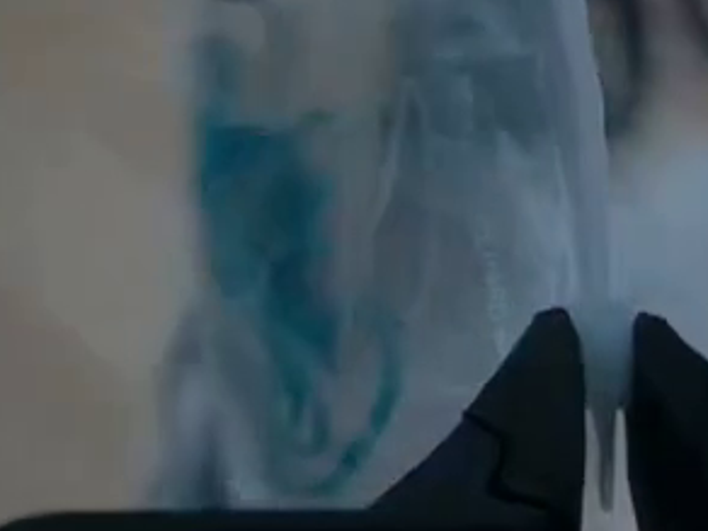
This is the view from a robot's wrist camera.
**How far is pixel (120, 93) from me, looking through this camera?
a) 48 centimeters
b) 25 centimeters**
b

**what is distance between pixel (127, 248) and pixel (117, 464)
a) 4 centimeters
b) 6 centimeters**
b

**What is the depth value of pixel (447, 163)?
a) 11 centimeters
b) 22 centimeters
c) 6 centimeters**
b

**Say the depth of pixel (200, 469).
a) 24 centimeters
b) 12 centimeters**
a

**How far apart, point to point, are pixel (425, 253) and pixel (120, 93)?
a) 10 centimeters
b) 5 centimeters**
a

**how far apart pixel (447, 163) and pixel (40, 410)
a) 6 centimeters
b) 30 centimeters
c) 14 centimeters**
c

